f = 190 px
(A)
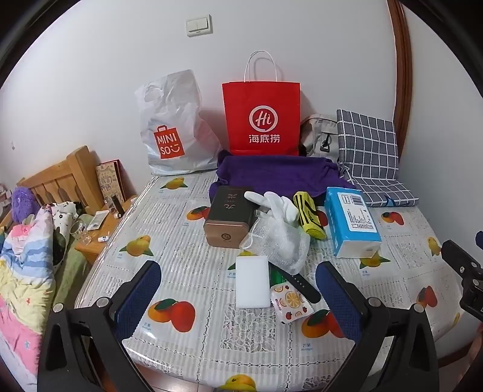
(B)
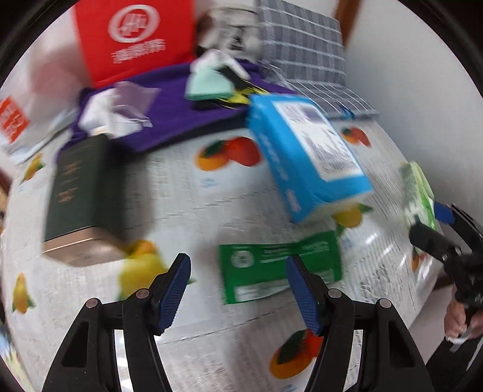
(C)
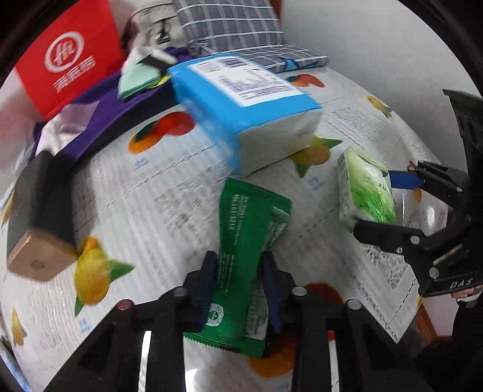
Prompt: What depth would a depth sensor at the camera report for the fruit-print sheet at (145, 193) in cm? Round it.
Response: around 15cm

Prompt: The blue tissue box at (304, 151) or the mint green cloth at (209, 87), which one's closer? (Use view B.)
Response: the blue tissue box

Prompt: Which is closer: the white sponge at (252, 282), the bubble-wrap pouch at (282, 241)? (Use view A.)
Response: the white sponge

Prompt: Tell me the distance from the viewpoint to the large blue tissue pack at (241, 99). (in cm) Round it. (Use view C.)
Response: around 12cm

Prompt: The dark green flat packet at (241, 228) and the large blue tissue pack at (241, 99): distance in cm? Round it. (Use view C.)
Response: around 9cm

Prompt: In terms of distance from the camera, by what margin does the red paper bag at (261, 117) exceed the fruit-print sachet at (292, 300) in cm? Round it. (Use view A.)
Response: around 26cm

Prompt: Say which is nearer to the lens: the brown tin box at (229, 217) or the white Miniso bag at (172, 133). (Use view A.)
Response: the brown tin box

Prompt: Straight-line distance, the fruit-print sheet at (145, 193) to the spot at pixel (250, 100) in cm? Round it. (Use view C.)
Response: around 12cm

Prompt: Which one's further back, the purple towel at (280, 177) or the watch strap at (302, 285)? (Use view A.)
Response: the purple towel

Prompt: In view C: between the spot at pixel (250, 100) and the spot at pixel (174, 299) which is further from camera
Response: the spot at pixel (250, 100)

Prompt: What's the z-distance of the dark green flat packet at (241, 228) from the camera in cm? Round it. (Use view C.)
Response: around 12cm

